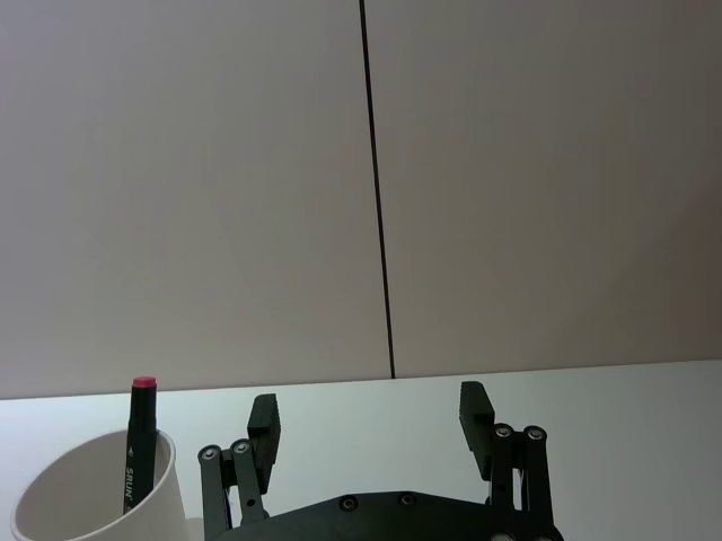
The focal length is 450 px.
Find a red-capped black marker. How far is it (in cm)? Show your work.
Pixel: (141, 425)
Endpoints: (126, 444), (154, 446)
Size in pixels = √((154 − 126)² + (446 − 444)²) = 28 px
True size ≈ 1.7 cm
Distance = focal length × true size / size in pixels = 450 × 1.7 / 28 = 27.3 cm
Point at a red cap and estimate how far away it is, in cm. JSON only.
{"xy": [143, 383], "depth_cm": 29.5}
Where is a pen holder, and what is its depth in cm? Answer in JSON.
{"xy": [71, 502], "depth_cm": 29.4}
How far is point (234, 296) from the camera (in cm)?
48.5
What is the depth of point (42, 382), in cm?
54.2
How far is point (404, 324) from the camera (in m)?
0.49
